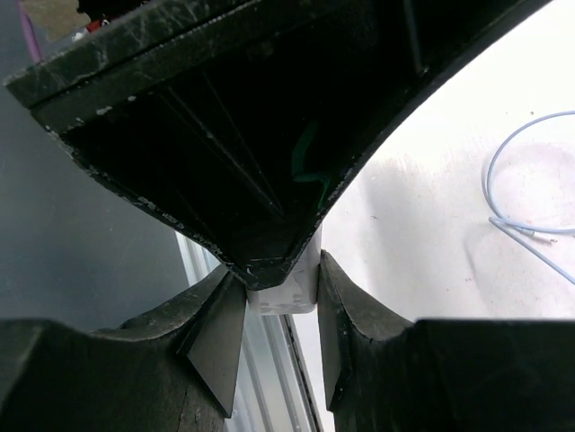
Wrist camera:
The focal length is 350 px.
So how far away from us is the table at pixel <422, 217> in this picture? Answer: approx. 0.350 m
Depth of the point at <477, 338> from the viewer? Answer: approx. 0.034 m
Camera-wise, the point at <555, 118> or the point at <287, 356>, which is closer? Answer: the point at <287, 356>
how far apart the table at pixel <422, 217> and the point at <425, 172> Answer: approx. 0.045 m
How far off is the point at <287, 356> from the point at <453, 241>? Answer: approx. 0.338 m
For this image, determine the depth of the point at <416, 169>. Answer: approx. 0.352 m
